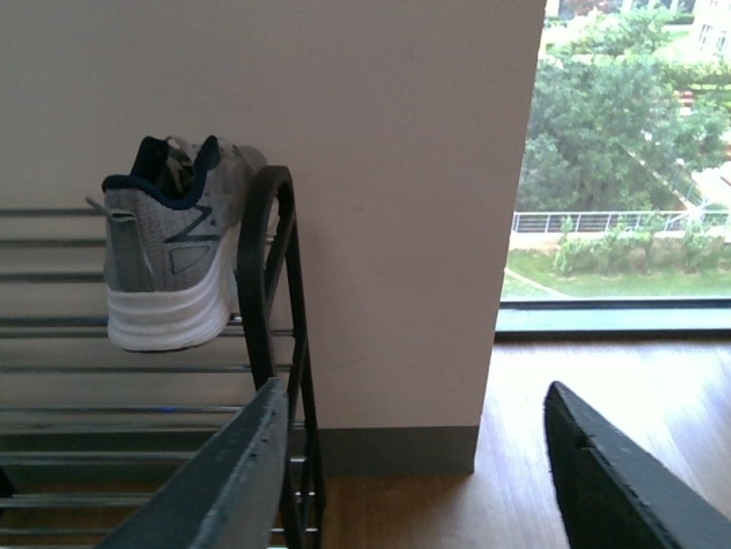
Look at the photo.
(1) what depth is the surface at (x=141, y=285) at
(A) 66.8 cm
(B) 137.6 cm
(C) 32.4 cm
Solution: (C)
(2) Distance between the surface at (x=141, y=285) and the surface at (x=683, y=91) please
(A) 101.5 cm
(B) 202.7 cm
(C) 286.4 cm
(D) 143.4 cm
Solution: (A)
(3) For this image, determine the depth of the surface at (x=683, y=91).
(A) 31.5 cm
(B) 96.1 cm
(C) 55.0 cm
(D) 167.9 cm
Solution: (B)
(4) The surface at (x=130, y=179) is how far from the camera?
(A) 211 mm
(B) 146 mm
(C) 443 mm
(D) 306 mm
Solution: (D)
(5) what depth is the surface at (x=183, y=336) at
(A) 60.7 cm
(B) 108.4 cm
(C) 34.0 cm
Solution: (C)
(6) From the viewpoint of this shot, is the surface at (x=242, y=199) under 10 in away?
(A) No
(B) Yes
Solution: (A)
